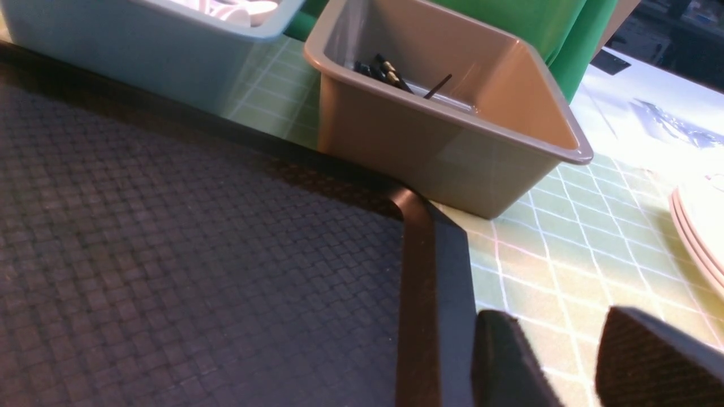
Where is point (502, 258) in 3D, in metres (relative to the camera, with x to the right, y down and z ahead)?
(0.095, 0.033, 0.373)

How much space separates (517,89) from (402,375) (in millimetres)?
341

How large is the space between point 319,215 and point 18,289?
164mm

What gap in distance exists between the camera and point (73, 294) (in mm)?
234

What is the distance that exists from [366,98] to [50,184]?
191mm

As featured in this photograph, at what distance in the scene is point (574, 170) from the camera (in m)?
0.531

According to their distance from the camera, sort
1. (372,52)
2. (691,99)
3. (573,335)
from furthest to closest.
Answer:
1. (691,99)
2. (372,52)
3. (573,335)

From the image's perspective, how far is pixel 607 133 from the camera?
0.654 m

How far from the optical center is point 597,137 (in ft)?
2.078

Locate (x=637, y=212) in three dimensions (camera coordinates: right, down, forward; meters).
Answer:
(0.252, 0.000, 0.489)

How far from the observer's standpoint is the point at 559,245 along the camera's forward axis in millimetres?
407

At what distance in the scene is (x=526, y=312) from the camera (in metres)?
0.332

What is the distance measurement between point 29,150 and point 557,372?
13.13 inches

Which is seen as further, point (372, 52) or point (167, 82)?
point (372, 52)

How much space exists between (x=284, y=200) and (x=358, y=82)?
89 millimetres

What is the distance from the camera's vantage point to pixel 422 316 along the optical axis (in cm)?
27.5

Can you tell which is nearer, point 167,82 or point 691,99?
point 167,82

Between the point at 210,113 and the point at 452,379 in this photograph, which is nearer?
the point at 452,379

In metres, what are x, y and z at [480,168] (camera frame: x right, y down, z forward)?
(0.077, -0.032, 0.365)

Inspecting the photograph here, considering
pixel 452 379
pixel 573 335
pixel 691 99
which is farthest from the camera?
pixel 691 99

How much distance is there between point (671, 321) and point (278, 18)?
1.168 ft

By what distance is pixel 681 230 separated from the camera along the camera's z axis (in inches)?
17.71

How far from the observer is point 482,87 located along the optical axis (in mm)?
564
